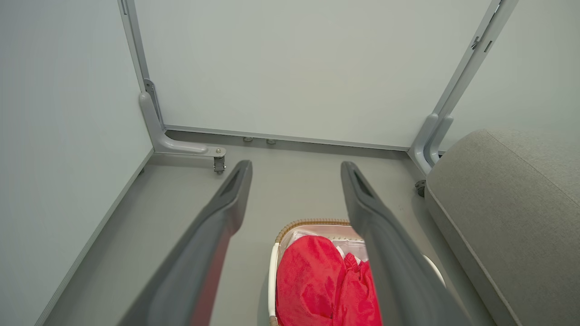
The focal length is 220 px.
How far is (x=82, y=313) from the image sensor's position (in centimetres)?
41.6

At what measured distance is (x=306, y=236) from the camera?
0.474 meters

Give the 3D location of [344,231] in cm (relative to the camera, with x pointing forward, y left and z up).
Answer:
(51.2, -12.3, -14.0)

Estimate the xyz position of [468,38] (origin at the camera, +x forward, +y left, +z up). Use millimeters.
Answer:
(648, -544, 409)

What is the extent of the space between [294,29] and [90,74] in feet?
1.663

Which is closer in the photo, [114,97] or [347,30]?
[114,97]

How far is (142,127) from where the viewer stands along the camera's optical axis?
628 millimetres

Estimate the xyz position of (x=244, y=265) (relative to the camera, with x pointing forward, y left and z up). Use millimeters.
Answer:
(547, 116, -234)

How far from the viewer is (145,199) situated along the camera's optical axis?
0.655 meters

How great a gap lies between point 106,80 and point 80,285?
453 millimetres

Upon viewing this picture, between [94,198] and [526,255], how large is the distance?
2.872 ft

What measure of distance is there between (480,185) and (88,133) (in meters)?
0.862

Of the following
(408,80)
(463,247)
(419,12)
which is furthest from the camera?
(408,80)

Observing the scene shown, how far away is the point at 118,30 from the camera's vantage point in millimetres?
477

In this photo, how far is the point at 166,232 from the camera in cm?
58.3

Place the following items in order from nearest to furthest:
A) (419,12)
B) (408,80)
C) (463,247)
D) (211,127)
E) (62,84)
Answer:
(62,84)
(463,247)
(419,12)
(408,80)
(211,127)

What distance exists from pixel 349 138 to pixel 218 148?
497 millimetres

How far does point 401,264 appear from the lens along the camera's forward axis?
2.62 inches

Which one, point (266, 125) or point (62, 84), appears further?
point (266, 125)

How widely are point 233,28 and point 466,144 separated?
2.360ft

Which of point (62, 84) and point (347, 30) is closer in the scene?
point (62, 84)

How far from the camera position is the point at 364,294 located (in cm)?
39.9

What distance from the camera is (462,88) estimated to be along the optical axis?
745 millimetres
